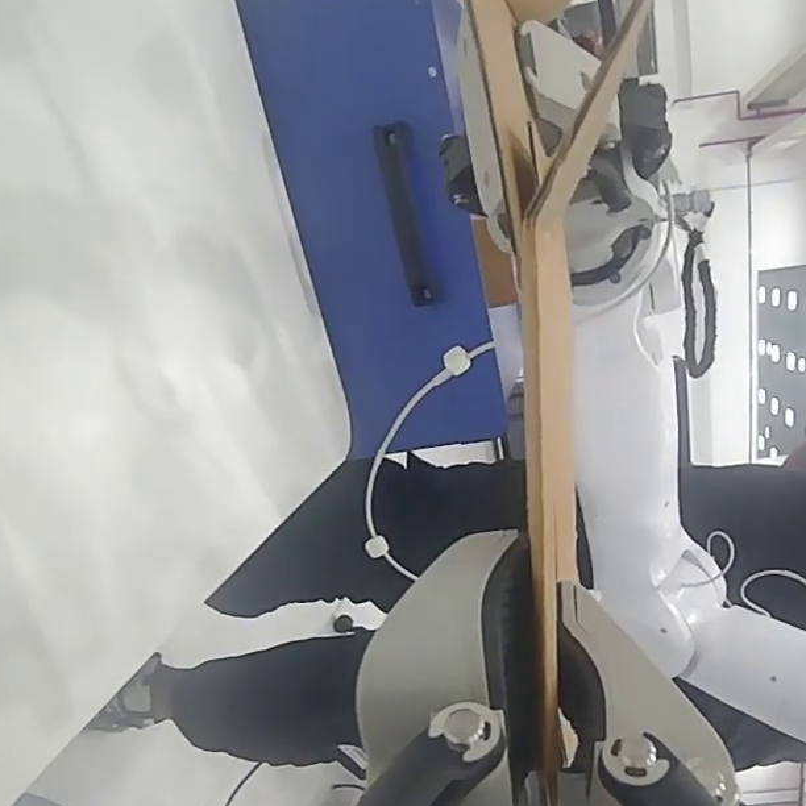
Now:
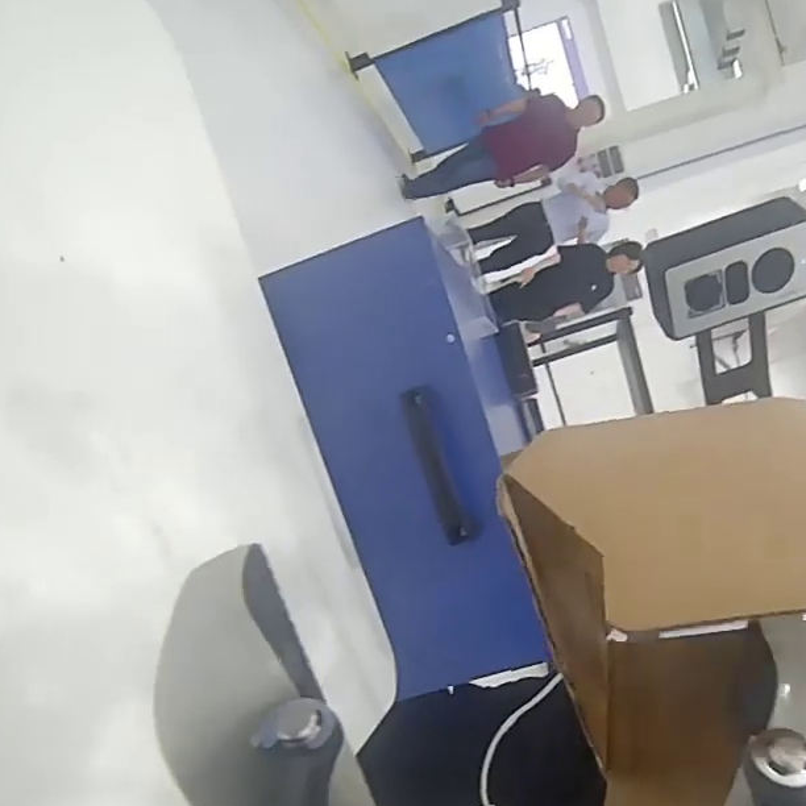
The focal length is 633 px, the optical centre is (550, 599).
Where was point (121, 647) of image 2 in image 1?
[95, 334]
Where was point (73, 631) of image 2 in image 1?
[51, 308]
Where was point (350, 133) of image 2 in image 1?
out of view
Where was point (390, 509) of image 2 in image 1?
[354, 256]
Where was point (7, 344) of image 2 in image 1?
out of view
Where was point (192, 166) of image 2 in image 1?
out of view
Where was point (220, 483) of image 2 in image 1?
[183, 193]
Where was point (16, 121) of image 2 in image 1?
out of view
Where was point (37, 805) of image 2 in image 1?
[30, 456]
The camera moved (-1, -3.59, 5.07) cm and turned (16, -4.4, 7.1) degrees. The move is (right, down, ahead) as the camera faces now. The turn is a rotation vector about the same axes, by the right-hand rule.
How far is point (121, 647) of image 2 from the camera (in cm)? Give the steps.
Match in image 1: (95, 334)
Lens distortion: too large to triangulate
Depth ≈ 28.6 cm
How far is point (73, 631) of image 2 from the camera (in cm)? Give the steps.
Match in image 1: (51, 308)
Lens distortion: too large to triangulate
Depth ≈ 26.2 cm
